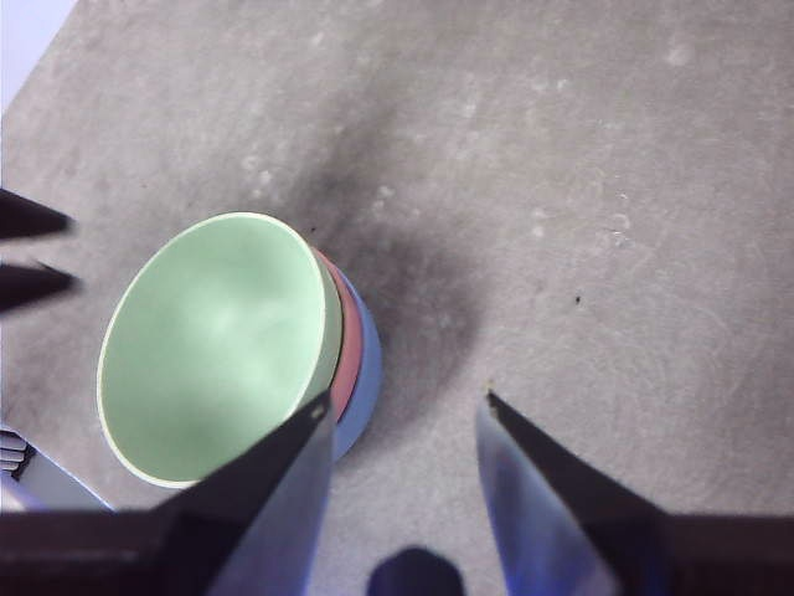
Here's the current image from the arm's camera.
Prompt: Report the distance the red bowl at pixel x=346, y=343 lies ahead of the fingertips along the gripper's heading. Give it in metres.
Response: It's 0.144 m.

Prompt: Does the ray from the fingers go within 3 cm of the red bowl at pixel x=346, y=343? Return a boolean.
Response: False

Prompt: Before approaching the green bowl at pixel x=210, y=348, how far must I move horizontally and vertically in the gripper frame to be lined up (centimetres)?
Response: The gripper should go 12.8 cm to the left and 9.2 cm down.

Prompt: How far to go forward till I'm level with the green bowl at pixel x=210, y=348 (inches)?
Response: That'd be 8.4 in.

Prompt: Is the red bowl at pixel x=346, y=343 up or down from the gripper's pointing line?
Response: For pointing at the red bowl at pixel x=346, y=343, the required vertical shift in the gripper's own frame is down.

